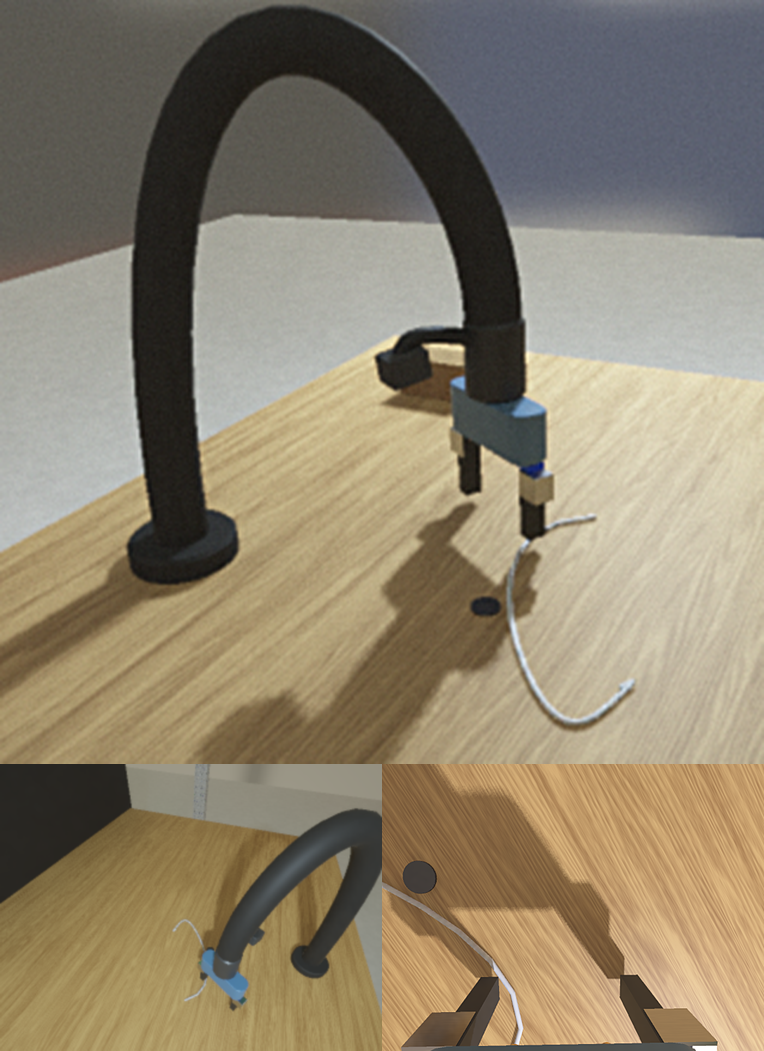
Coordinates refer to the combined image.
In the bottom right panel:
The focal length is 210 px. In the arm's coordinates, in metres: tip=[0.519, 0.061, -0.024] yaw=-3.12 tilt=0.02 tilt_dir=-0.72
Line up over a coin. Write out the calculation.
Coin: at (419, 877)
Going straight down, the gripper lands at: (559, 979)
Error right in the picture: about -0.094 m
Error up in the picture: about 0.074 m
Picture right, in the arm's axes = (cos(yaw), sin(yaw)) = (cos(-3.12), sin(-3.12)) = (-1.000, -0.022)
Picture up, in the arm's axes = (-sin(yaw), cos(yaw)) = (0.022, -1.000)
Move = error right * picture right + error up * picture up = -0.094 * (-1.000, -0.022) + 0.074 * (0.022, -1.000) = (0.096, -0.072) m
Target = tip + move = (0.519, 0.061) + (0.096, -0.072) = (0.615, -0.011) m
Distance to move = sqrt(0.096^2 + (-0.072)^2) = 0.120 m
Lined up already (within 0.02 m)? 0.120 >= 0.02, so no
